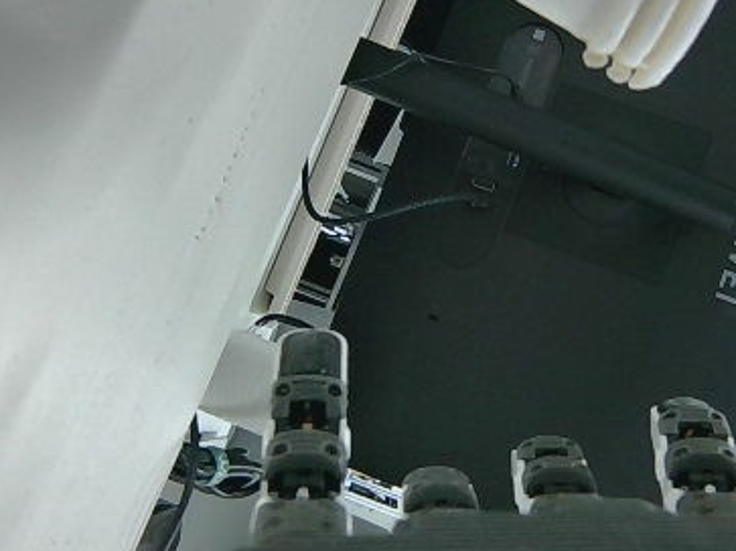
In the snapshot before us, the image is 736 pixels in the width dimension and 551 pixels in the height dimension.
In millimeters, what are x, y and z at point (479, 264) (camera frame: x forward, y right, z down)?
(688, 82, -8)

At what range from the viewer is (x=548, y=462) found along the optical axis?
7.54 inches

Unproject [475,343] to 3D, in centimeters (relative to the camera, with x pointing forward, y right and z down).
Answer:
(68.6, 7.9, 5.0)

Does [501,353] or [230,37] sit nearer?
[230,37]

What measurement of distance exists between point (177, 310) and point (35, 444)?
10.2 cm

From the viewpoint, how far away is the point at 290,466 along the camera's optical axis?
0.171m

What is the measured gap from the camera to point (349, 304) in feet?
2.326

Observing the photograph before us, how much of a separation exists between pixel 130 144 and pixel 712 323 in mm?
502

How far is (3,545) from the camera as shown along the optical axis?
0.988 ft

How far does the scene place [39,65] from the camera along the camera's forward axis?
204mm

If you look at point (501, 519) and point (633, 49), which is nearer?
point (501, 519)

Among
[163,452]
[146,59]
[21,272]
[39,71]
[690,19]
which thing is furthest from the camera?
[163,452]

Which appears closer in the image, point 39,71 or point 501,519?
point 501,519

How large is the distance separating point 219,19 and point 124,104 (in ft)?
0.183

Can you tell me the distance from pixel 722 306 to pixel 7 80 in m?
0.567

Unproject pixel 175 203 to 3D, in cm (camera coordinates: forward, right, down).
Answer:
(32.8, -6.5, -2.5)

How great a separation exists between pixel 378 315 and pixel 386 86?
0.182m

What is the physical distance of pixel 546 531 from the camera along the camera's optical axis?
0.097 meters

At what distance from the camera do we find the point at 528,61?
27.10 inches

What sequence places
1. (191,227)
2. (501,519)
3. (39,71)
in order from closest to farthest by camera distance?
(501,519), (39,71), (191,227)

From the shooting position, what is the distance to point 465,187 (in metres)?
0.691

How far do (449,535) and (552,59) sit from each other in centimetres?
63.2

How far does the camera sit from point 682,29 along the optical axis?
170 mm
